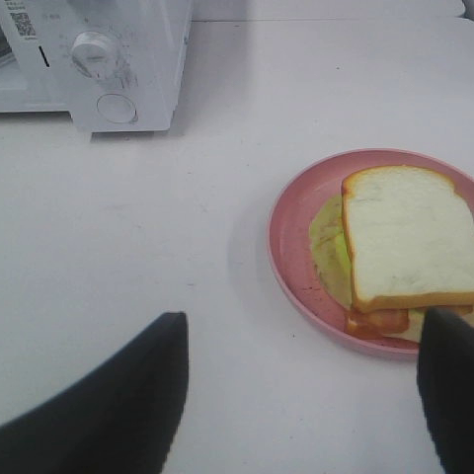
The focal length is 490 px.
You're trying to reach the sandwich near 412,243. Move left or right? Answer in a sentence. With the gripper as reference, the sandwich near 412,243 sits to the right.
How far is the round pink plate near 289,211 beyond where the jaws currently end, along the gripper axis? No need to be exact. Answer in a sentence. The gripper's remaining advance to be level with the round pink plate near 289,211 is 31 cm.
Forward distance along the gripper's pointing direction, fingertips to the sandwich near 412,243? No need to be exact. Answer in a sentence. The gripper's remaining advance to be level with the sandwich near 412,243 is 24 cm.
